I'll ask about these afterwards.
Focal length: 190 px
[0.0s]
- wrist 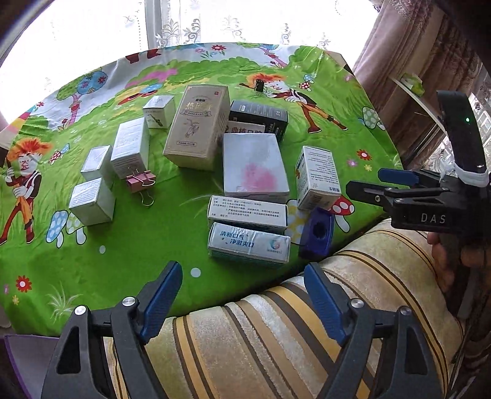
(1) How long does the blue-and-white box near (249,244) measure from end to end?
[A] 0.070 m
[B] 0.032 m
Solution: A
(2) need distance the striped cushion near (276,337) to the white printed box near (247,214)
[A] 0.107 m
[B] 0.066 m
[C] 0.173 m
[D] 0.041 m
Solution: A
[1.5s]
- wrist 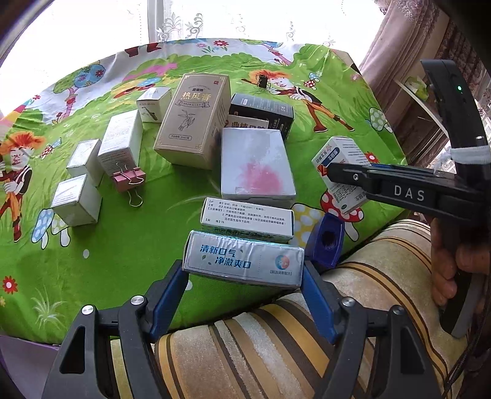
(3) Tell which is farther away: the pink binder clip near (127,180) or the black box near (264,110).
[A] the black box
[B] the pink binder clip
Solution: A
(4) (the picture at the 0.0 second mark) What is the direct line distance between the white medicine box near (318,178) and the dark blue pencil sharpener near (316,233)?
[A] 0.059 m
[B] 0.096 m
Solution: A
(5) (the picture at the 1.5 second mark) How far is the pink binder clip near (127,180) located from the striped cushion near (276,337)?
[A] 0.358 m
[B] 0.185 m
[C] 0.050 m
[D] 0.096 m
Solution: B
